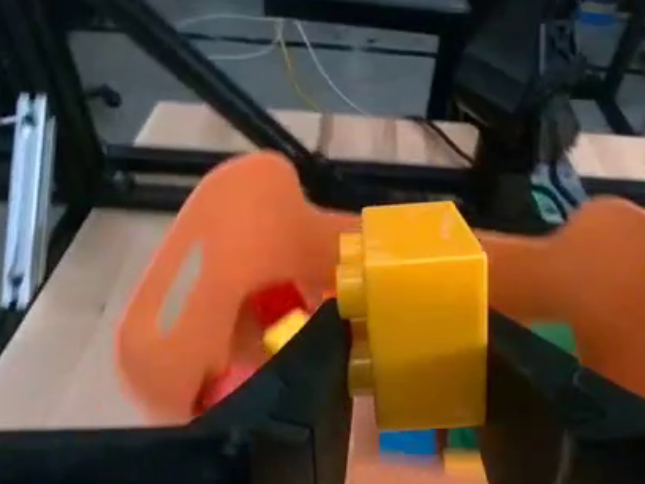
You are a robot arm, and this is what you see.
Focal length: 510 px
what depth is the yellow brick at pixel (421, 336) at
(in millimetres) 84 mm.
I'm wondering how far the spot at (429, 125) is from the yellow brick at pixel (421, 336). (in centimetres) 52.6 cm.
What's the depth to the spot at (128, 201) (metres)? 0.459 m.
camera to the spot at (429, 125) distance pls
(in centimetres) 57.7 cm.
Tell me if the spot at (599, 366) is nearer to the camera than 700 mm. Yes.
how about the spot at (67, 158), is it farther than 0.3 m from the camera Yes.
